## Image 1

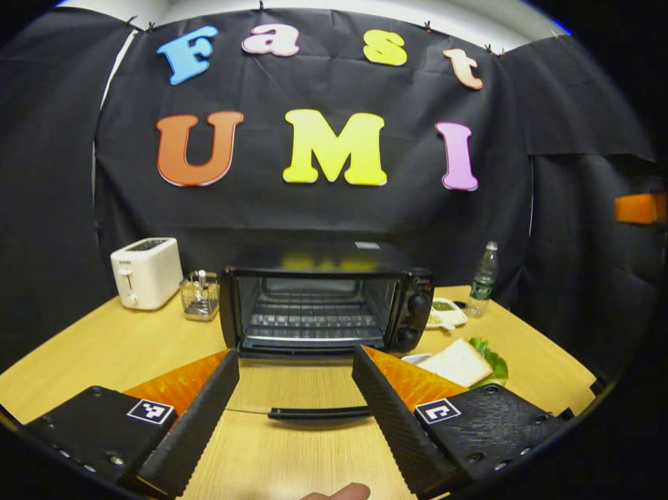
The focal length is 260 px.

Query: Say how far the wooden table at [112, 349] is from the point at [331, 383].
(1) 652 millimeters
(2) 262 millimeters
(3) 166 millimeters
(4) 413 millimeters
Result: 4
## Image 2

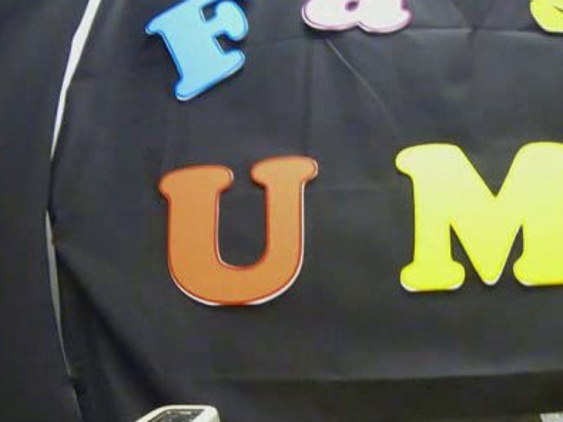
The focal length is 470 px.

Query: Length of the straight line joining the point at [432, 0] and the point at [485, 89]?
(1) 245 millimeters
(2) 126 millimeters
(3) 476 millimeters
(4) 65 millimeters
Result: 1
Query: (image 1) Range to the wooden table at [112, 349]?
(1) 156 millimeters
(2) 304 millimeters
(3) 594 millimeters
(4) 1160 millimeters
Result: 2
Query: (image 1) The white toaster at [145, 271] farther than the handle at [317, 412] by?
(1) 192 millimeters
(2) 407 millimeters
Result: 1
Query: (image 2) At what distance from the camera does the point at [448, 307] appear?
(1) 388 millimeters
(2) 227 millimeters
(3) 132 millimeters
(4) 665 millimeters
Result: 4
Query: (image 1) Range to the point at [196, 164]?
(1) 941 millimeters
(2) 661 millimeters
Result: 2
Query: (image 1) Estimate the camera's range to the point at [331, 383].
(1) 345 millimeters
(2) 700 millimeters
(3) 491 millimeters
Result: 1
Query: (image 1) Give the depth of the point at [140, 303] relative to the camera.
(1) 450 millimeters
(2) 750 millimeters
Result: 1
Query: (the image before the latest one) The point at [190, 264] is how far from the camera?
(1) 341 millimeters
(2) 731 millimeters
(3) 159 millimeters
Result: 2
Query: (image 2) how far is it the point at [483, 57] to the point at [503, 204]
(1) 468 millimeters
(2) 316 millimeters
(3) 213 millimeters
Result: 2
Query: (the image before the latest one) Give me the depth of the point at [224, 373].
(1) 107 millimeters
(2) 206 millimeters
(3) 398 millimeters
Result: 1
